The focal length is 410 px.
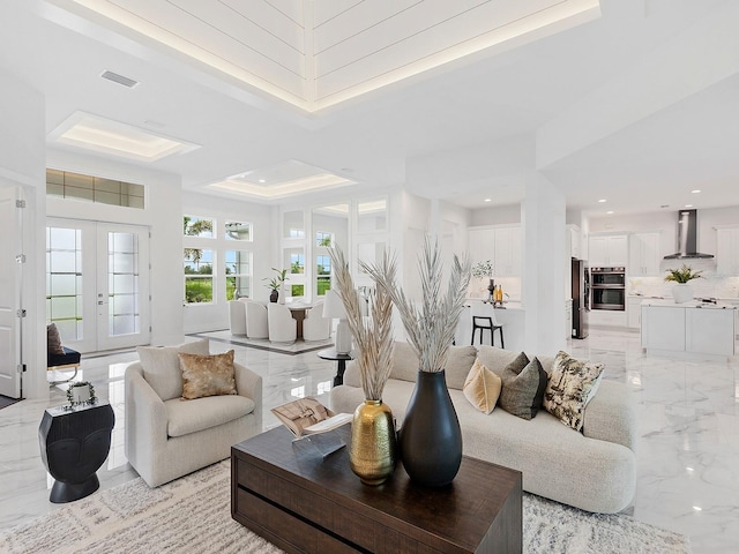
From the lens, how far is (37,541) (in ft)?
6.61

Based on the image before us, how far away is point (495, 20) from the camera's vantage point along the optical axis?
314cm

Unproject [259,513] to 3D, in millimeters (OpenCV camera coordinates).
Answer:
(-545, 1167, 2004)

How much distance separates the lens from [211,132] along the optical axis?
5.35 metres

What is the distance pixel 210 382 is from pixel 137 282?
5.29 metres

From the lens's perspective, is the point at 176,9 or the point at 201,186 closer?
the point at 176,9

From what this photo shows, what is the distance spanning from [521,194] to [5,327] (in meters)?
8.32

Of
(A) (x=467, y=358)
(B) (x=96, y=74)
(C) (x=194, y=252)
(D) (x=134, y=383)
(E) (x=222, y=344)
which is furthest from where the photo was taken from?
(C) (x=194, y=252)

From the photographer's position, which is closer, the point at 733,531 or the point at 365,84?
the point at 733,531

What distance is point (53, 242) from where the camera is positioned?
6.34 m

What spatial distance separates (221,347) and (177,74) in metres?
4.86

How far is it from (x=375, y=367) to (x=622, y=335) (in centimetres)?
916

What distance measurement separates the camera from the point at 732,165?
15.9 feet

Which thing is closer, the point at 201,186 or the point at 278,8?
the point at 278,8

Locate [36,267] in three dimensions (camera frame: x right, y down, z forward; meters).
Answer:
(-3.56, -0.11, 4.34)

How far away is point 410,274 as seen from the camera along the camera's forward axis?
329 inches

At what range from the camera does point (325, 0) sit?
3373mm

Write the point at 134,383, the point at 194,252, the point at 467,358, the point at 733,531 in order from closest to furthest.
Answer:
the point at 733,531, the point at 134,383, the point at 467,358, the point at 194,252

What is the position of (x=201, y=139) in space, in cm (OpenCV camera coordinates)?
(-233, -192, 563)

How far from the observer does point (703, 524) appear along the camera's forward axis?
2172mm

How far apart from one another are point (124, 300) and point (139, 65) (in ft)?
15.6

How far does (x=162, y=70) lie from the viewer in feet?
12.3

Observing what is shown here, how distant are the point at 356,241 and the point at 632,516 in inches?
291
